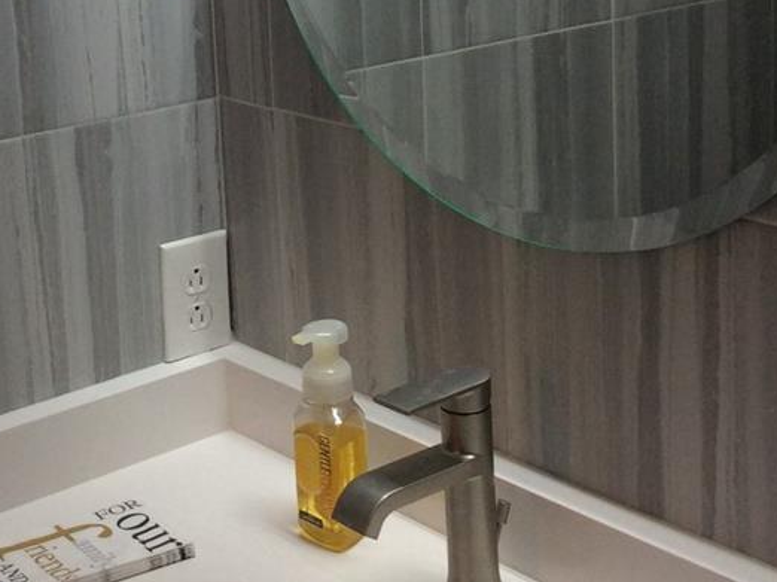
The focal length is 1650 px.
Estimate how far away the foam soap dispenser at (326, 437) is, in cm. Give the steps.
Opposite edges: (330, 320), (330, 552)
Actual size: about 19.6 cm
Size in pixels = 552 - 320 = 232 px
Distance from the camera = focal length * actual size / size in pixels = 1650 * 19.6 / 232 = 139.4 cm
